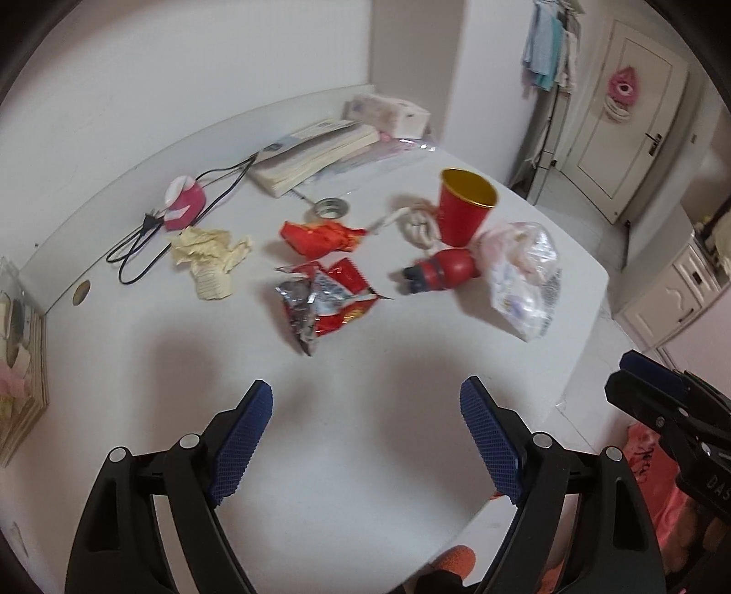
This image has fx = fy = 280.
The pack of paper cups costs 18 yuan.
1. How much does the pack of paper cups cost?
18 yuan
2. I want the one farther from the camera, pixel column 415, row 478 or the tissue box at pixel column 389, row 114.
the tissue box at pixel column 389, row 114
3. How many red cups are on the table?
One
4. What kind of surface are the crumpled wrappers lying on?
A white tabletop
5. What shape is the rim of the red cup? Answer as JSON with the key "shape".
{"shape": "round"}
